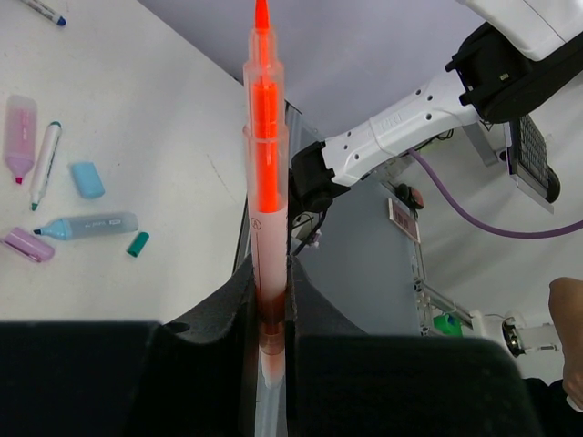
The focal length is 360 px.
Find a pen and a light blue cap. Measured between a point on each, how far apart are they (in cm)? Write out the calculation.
Pen: pixel (53, 131), depth: about 39.5 cm
Light blue cap: pixel (87, 181), depth: about 39.7 cm
Gap across the image: about 6.8 cm
Depth gap = 39.7 - 39.5 = 0.2 cm
Straight-line distance = sqrt(gap across the image^2 + depth gap^2) = sqrt(6.8^2 + 0.2^2) = 6.8 cm
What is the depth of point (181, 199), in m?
0.493
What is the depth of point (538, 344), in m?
0.910
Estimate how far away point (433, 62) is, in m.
0.698
